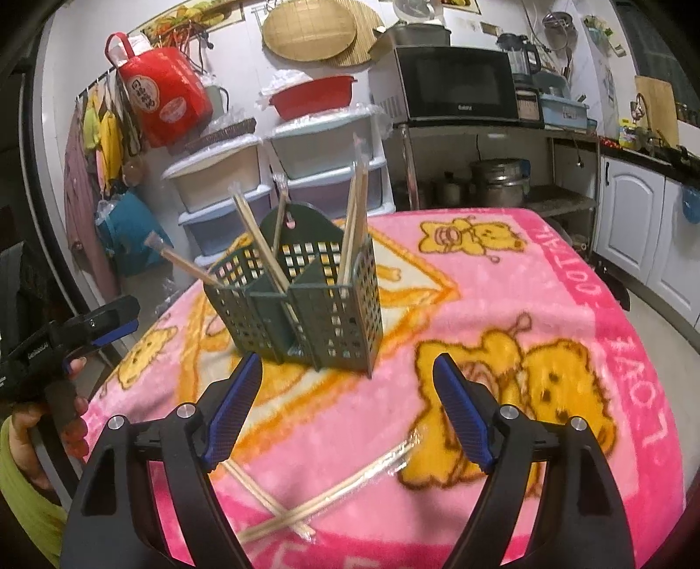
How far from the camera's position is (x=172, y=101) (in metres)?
0.61

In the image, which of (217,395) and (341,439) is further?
(341,439)

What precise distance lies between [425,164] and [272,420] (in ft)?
3.92

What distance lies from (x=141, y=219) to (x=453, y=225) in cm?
113.1

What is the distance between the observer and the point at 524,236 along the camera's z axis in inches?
17.32

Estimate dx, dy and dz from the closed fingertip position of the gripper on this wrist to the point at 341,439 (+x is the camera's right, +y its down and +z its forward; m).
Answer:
(-0.006, 0.095, 0.078)

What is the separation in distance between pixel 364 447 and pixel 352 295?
13.0 centimetres

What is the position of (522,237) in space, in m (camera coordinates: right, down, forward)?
(0.341, -0.098, 0.436)

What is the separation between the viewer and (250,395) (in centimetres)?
9.9

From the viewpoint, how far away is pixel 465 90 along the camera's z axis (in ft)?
2.00

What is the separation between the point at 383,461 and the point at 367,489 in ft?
0.09

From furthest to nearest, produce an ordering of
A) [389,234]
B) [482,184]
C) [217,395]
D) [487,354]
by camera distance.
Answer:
[482,184] → [389,234] → [487,354] → [217,395]

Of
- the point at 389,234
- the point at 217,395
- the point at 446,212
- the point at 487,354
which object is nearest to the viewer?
the point at 217,395

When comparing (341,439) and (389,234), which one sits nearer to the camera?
(341,439)

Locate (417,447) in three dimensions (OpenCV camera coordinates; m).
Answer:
(0.057, 0.130, 0.186)

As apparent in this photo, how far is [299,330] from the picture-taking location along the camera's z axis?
0.26 metres

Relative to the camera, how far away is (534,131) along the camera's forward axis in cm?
71.3

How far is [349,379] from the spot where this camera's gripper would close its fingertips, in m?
0.15

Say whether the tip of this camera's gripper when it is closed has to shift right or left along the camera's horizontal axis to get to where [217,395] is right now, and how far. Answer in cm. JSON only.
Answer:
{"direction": "left", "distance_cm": 4.7}

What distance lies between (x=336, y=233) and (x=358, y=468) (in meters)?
0.22

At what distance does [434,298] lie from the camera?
13.56 inches

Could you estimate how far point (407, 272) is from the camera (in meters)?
0.41

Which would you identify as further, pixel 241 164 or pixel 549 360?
pixel 241 164

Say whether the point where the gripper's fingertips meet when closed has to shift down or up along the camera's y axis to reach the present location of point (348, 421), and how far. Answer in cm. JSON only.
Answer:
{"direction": "down", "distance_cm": 8.4}

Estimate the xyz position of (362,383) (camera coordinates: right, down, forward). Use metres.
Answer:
(0.016, 0.095, 0.258)

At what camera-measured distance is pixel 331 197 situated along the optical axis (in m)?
0.81

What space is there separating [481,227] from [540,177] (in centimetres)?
125.5
